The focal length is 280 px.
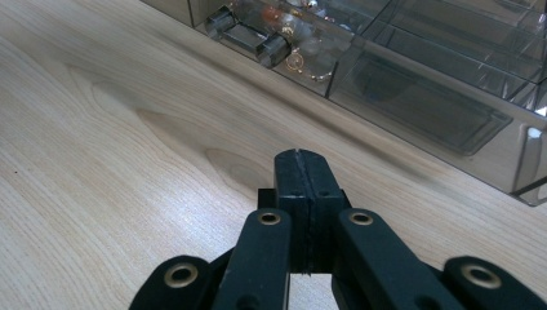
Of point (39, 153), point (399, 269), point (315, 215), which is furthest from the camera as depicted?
point (39, 153)

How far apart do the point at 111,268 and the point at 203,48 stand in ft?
0.560

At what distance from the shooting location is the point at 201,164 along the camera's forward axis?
0.164m

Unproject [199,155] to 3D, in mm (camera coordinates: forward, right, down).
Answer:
(168, -44, 1)

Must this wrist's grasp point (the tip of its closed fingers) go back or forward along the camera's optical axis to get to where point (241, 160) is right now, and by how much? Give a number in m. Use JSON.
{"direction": "forward", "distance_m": 0.056}

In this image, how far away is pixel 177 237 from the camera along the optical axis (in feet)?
0.455

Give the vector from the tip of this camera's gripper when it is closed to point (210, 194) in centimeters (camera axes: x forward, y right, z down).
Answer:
(4.1, -4.3, 1.5)

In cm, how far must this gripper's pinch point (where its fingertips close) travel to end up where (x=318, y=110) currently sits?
9.7

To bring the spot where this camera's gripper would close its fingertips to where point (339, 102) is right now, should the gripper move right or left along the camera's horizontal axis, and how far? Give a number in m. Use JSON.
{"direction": "right", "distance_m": 0.040}

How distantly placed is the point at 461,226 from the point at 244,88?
0.532ft

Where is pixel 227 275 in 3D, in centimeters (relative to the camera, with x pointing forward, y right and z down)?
(5.3, -0.9, 2.3)

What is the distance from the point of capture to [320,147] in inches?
7.06

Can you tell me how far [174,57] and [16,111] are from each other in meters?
0.106

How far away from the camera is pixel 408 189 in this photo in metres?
0.168

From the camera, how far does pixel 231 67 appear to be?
0.216m

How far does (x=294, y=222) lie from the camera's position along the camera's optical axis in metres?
0.079

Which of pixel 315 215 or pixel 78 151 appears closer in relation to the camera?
pixel 315 215

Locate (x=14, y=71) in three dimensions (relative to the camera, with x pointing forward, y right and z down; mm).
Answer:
(193, -179, -57)

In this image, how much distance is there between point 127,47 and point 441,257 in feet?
0.842

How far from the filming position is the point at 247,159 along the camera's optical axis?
16.9 centimetres

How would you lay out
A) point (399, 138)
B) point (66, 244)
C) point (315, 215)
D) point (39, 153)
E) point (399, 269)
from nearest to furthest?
point (399, 269)
point (315, 215)
point (66, 244)
point (39, 153)
point (399, 138)

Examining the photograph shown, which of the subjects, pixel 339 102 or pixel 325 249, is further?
pixel 339 102

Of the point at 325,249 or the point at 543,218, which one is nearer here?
the point at 325,249

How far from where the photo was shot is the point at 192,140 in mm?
173

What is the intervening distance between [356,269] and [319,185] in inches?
1.10

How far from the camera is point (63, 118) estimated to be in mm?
174

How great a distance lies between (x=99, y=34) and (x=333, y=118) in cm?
19.8
